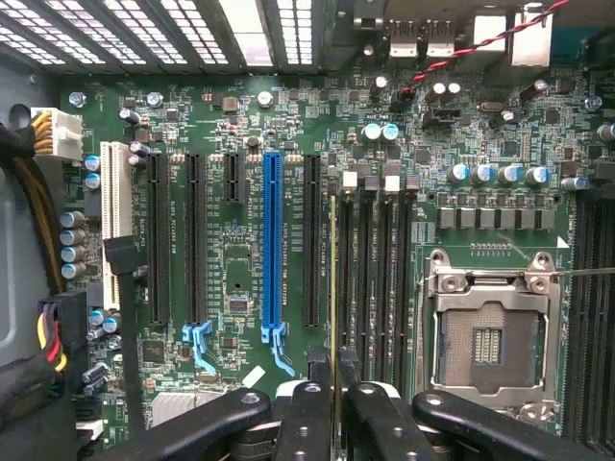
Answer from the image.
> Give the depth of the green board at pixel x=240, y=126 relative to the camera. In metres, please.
0.201
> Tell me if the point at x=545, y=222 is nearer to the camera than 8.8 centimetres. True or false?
false
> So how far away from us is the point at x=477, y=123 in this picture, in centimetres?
19.8
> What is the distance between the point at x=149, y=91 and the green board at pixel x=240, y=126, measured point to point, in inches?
2.1
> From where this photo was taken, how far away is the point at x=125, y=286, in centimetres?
19.1
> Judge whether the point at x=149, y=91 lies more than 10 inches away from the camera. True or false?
false
